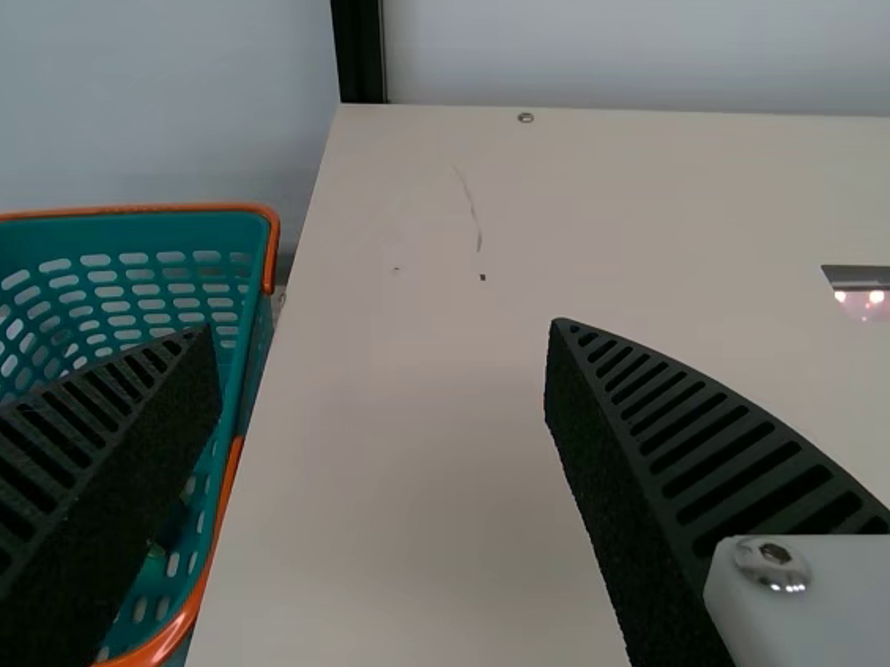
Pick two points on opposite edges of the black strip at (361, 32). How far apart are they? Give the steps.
Physical span ≈ 4.0 cm
Endpoints: (334, 34), (381, 31)
Span in the image = √((381 − 334)² + (34 − 31)²) = 47 px
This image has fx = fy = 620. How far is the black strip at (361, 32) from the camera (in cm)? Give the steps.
Distance = focal length × physical span / span in the image = 620 × 4.0 / 47 = 52.8 cm
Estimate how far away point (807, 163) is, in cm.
49.9
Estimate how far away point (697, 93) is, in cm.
59.1
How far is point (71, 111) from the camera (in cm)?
62.4
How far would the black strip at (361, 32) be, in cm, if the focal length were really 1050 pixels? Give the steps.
Distance = focal length × physical span / span in the image = 1050 × 4.0 / 47 = 89.4 cm
